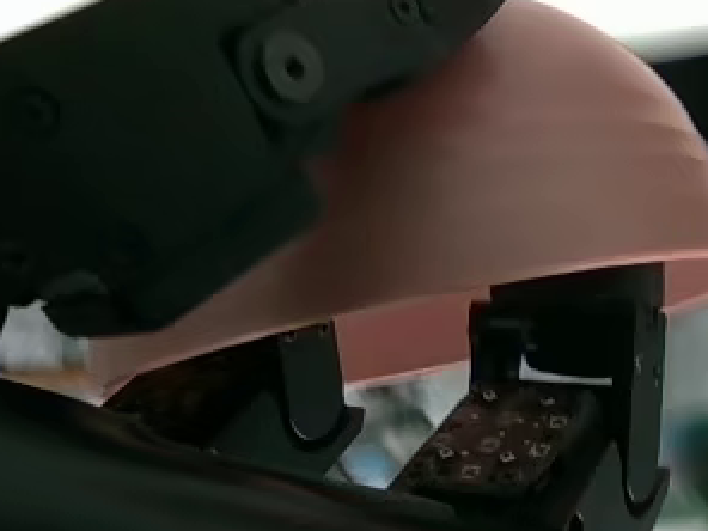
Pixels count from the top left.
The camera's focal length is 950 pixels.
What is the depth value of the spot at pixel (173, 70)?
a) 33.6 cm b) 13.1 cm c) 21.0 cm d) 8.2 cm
d
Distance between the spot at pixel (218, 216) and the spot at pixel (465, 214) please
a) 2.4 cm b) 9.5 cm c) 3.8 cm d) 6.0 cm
c
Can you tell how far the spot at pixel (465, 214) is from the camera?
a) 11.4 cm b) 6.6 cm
a
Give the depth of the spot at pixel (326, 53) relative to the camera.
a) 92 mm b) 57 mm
a
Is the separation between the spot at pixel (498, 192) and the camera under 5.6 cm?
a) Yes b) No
b
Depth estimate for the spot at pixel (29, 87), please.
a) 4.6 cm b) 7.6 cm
b
